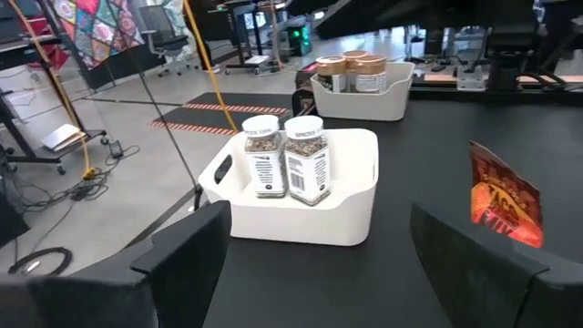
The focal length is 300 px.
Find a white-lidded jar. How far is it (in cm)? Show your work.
Pixel: (306, 145)
Opposite edges: (286, 162), (329, 159)
Size in the image = sqrt((329 - 286)^2 + (162 - 159)^2) = 43 px
True size ≈ 5.2 cm
Depth = focal length * true size / size in the image = 300 * 5.2 / 43 = 36.3 cm
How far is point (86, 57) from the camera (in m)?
4.154
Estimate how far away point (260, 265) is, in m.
0.322
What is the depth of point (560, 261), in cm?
6.3
